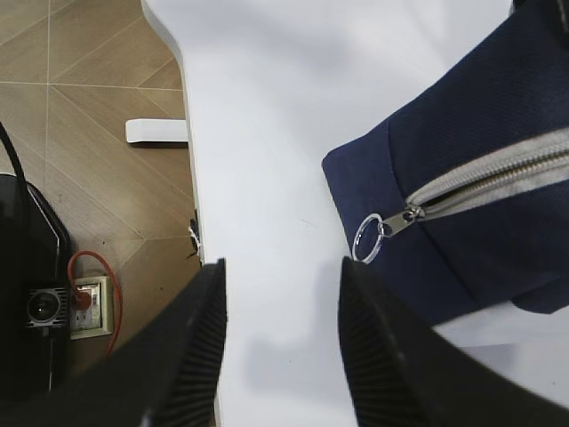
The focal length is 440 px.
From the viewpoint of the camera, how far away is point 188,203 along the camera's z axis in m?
1.04

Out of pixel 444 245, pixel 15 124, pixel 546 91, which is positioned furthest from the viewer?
pixel 15 124

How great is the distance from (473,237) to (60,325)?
762 millimetres

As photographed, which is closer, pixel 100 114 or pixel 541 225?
pixel 541 225

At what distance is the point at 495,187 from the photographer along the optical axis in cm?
17.7

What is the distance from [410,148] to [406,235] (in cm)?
4.6

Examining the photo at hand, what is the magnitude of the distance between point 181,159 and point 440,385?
3.464ft

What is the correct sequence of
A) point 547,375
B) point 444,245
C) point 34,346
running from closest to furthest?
1. point 444,245
2. point 547,375
3. point 34,346

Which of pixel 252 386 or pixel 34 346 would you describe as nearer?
pixel 252 386

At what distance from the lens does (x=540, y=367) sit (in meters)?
0.35

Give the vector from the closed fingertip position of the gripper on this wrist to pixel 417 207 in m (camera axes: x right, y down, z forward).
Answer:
(0.065, -0.020, 0.091)

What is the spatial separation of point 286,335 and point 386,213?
0.11m

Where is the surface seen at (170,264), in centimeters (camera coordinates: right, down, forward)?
(-26.3, 15.2, 98.9)

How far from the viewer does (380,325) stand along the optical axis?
0.277 feet

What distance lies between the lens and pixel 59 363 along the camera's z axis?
791 mm

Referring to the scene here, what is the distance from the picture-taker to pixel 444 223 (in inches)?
8.02

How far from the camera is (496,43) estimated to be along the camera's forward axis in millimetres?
177

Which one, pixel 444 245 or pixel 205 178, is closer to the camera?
pixel 444 245

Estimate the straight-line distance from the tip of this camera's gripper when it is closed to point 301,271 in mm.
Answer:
188

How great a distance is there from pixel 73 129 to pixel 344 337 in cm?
105.8

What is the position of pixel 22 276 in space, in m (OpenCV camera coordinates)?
(-0.448, 0.134, 0.746)

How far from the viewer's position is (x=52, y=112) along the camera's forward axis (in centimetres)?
101.7

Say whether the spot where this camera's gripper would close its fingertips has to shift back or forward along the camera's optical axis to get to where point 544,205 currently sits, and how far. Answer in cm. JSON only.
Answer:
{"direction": "forward", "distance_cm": 4.7}

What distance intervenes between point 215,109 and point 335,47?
133mm

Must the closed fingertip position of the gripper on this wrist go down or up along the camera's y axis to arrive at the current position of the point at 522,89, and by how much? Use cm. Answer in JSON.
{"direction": "up", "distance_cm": 6.7}

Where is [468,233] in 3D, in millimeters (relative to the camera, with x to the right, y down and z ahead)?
(81, 16, 195)

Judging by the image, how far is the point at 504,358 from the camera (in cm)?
34.7
